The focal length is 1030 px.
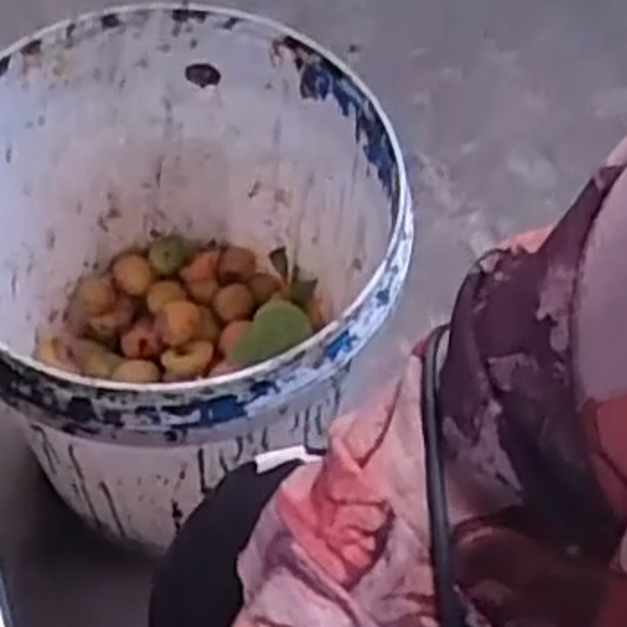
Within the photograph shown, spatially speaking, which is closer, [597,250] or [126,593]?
[597,250]

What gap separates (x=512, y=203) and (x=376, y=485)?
2.512 feet

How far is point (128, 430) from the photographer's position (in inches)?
22.90

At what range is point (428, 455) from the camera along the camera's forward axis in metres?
0.307

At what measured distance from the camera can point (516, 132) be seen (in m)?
1.033

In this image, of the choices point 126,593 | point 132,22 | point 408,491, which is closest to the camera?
point 408,491

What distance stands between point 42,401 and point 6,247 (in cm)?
20.1

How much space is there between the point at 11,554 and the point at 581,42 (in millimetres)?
786

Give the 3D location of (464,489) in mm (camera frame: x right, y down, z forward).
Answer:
(45, 52, 302)

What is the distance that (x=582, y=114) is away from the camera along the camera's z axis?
1118mm

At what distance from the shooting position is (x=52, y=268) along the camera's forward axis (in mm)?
824

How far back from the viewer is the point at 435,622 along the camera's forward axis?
28.3 cm

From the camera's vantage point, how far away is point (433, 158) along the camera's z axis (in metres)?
1.038

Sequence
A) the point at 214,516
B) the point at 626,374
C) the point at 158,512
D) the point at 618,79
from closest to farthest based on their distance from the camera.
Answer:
1. the point at 626,374
2. the point at 214,516
3. the point at 158,512
4. the point at 618,79

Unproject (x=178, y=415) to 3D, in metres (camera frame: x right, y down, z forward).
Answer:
(-0.076, 0.058, 0.577)

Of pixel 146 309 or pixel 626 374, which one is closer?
pixel 626 374

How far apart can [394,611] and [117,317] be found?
0.618 m

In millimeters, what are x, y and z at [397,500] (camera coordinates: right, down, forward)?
(25, 55, 300)

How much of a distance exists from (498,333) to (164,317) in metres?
0.555

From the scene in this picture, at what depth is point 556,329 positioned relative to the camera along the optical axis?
0.278 m

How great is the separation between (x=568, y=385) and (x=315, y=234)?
0.525 meters

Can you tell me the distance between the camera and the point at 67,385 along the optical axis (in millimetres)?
568
